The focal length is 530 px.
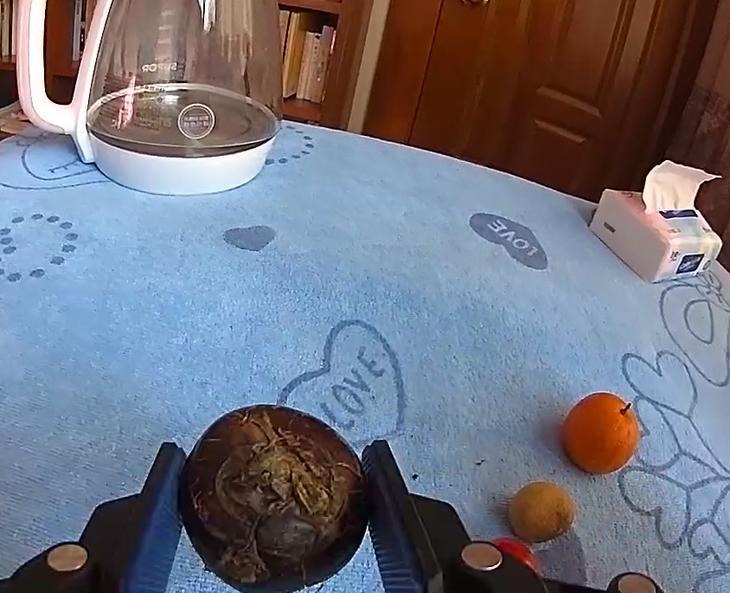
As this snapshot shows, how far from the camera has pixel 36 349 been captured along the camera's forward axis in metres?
0.20

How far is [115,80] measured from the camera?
1.024ft

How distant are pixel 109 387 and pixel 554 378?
0.764 ft

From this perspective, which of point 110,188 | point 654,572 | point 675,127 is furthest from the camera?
point 675,127

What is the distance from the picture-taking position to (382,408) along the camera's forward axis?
0.24m

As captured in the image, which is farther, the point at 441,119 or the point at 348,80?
the point at 441,119

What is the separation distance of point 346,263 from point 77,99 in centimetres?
22.7

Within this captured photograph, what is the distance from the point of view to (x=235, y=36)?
0.33 m

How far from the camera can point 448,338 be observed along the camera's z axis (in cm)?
29.3

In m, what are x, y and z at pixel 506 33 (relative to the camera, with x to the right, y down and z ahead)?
(0.383, -0.665, 1.214)

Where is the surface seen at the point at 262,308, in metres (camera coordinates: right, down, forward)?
(-0.052, 0.006, 0.270)

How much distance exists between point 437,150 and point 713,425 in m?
1.22

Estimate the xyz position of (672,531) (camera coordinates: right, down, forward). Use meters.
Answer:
(0.161, 0.113, 0.218)

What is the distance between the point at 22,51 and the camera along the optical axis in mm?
276

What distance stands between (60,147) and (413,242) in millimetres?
282

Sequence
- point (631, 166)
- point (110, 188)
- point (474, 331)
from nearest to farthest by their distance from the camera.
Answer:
1. point (474, 331)
2. point (110, 188)
3. point (631, 166)

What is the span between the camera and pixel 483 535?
7.72 inches

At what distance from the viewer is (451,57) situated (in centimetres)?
127.6

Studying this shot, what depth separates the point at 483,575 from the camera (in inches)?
2.82

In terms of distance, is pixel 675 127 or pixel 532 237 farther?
pixel 675 127

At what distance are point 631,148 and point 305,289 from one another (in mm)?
1314

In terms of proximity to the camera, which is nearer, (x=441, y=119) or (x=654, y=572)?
(x=654, y=572)

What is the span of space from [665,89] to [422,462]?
139.5cm
